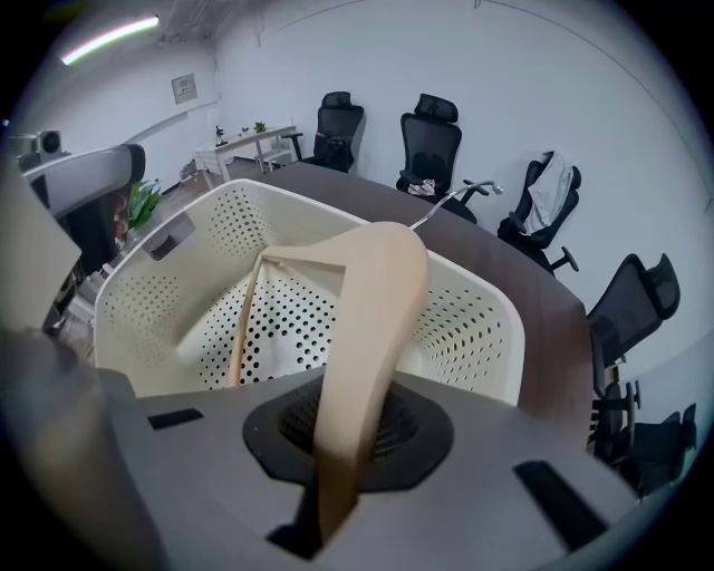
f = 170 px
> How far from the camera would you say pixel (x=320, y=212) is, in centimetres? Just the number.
15.4
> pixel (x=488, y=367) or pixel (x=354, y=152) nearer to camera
pixel (x=488, y=367)
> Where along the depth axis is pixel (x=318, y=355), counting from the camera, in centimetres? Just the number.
20.1
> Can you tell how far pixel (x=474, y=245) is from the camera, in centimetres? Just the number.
36.1
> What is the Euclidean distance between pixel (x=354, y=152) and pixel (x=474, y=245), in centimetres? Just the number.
188.6
